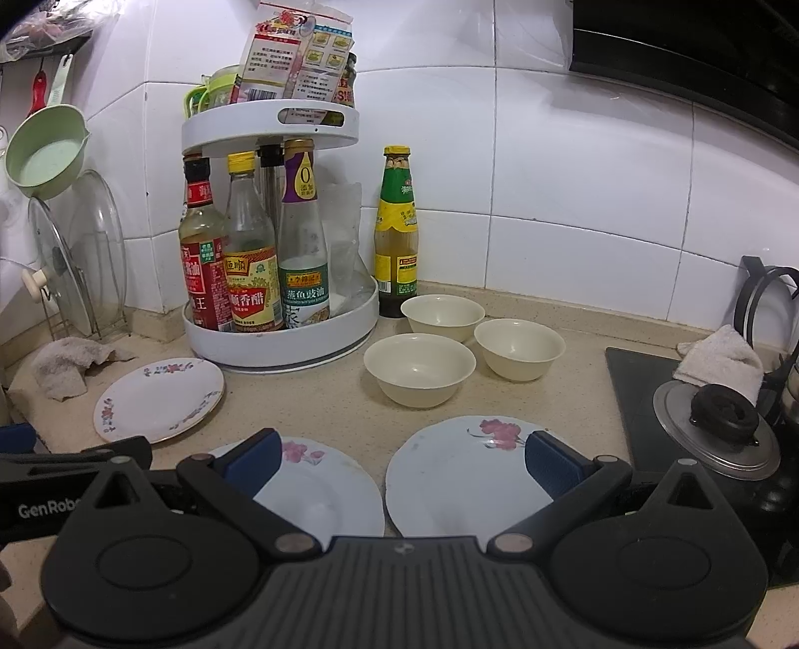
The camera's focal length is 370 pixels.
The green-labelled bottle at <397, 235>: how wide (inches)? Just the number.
2.6
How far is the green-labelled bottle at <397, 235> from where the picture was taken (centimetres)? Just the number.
53.8
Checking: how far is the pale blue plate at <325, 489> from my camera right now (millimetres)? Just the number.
270
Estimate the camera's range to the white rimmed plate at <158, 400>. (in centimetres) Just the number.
36.7
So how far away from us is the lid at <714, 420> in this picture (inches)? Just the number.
11.8
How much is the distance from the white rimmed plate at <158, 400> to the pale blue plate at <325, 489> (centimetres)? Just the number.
25.3
